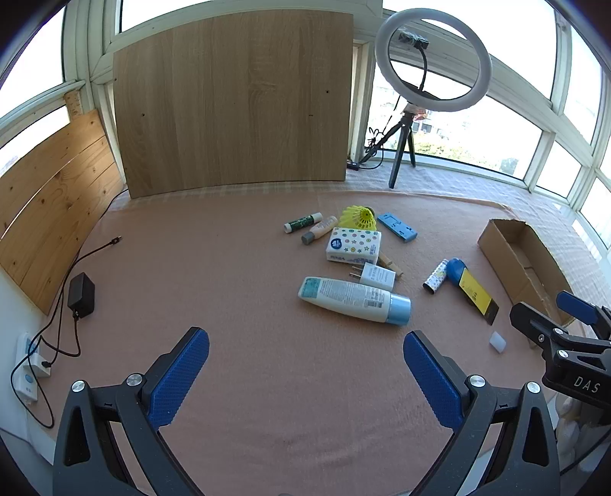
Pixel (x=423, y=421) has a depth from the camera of 0.20 metres.
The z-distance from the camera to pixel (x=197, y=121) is 0.40 metres.
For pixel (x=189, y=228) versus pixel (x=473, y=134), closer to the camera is pixel (x=189, y=228).
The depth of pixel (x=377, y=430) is 0.20 metres.
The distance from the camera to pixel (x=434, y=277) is 0.32 metres.
